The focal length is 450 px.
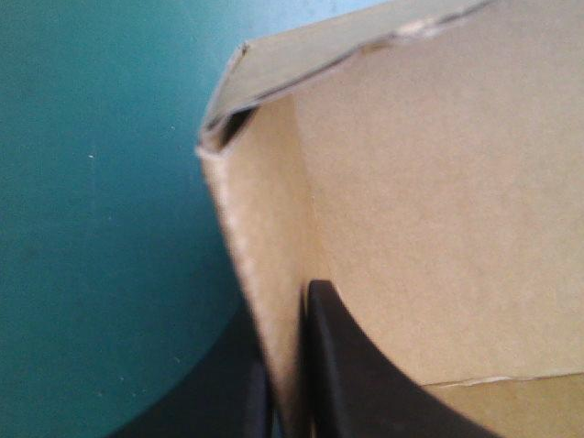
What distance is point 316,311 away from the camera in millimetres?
99

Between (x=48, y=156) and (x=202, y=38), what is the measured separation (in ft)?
0.314

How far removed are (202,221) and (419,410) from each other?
0.176 m

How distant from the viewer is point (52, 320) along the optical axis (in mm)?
233

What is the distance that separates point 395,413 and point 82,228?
203 millimetres

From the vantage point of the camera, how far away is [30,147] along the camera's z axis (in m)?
0.222

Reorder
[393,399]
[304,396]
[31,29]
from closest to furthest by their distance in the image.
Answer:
[393,399], [304,396], [31,29]

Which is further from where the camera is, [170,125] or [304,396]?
[170,125]

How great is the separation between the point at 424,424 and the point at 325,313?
0.125 feet

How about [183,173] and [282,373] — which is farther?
[183,173]

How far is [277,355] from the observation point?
0.289ft

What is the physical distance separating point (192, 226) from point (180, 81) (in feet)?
0.238

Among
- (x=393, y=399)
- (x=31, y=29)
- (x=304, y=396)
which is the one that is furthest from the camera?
(x=31, y=29)

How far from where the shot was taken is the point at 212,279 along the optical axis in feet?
0.767

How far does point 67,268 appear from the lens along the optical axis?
0.230 meters

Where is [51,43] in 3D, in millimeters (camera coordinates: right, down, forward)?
(-117, -86, 218)

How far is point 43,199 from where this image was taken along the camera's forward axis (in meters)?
0.225

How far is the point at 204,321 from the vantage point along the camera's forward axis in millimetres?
237

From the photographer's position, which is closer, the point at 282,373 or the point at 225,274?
the point at 282,373

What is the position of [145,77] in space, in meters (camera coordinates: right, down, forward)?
(-0.072, -0.070, 0.220)

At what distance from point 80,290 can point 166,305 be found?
0.043 m

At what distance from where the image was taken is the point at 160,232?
0.749 ft

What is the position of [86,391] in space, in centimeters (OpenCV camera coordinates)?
(-10.5, 8.8, 23.8)
